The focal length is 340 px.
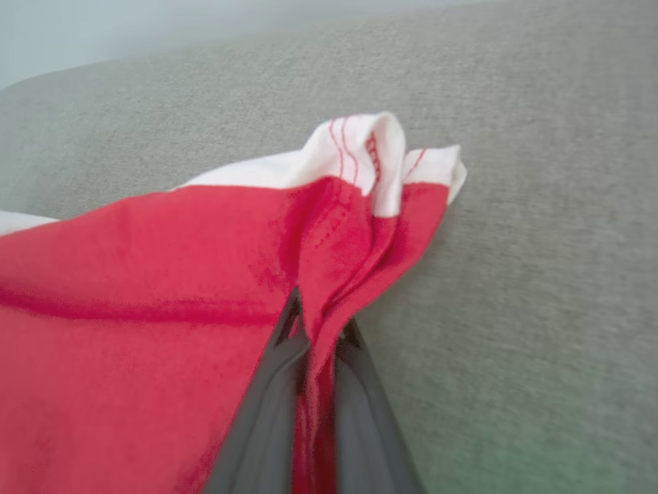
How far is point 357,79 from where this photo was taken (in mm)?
162

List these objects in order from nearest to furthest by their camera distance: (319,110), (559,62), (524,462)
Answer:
1. (524,462)
2. (559,62)
3. (319,110)

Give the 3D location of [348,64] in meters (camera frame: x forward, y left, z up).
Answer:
(0.170, -0.010, 0.092)

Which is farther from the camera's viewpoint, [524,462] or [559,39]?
[559,39]

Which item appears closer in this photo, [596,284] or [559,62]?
[596,284]

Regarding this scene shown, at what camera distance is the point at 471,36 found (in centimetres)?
15.1

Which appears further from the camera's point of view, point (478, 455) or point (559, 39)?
point (559, 39)

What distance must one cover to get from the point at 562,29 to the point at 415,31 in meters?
0.062

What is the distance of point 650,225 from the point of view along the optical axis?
0.099 metres

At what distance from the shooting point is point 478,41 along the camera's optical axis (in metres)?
0.148

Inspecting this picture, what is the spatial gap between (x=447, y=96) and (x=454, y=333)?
9.7cm

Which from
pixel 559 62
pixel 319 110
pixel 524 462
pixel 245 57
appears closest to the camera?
pixel 524 462

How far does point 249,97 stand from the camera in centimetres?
18.1

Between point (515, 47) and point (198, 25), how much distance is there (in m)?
0.411

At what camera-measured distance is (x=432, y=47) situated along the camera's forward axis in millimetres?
157

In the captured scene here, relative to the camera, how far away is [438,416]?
0.094 metres

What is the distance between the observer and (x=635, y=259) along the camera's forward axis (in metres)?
0.097

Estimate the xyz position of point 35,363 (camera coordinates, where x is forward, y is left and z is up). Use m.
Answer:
(0.127, 0.116, -0.046)

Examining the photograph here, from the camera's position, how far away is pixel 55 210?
0.617 ft

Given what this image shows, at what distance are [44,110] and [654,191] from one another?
0.384 m

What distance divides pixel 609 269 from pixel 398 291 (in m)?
0.060

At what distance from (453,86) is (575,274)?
0.293 ft

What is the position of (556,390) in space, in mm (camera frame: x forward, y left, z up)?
(89, -59, -38)
